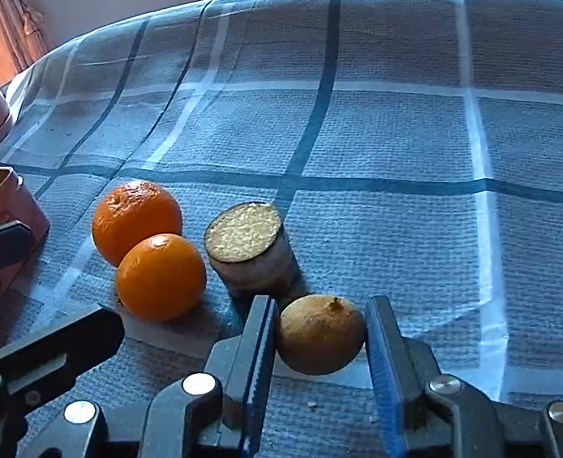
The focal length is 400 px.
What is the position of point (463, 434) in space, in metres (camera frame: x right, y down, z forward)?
(0.033, 0.039, 0.062)

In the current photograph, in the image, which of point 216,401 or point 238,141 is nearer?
point 216,401

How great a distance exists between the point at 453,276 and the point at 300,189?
96 mm

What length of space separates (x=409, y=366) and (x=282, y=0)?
32.7cm

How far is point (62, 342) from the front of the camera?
0.329 feet

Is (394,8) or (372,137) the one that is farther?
(394,8)

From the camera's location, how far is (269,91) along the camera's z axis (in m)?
0.293

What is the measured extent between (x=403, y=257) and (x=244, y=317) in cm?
7.4

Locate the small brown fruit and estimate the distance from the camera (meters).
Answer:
(321, 334), 0.110 meters

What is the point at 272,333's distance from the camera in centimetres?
10.9

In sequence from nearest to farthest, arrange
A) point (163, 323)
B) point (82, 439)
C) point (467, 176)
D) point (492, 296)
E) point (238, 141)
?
1. point (82, 439)
2. point (492, 296)
3. point (163, 323)
4. point (467, 176)
5. point (238, 141)

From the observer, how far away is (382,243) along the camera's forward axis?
0.586 feet

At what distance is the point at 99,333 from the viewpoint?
11.1cm

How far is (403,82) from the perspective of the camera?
0.267 m

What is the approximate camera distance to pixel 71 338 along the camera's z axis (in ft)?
0.337

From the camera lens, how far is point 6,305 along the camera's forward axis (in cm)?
20.0

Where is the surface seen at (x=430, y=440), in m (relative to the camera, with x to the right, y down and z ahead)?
(0.028, 0.042, 0.067)

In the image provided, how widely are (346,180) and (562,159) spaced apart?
0.131 meters
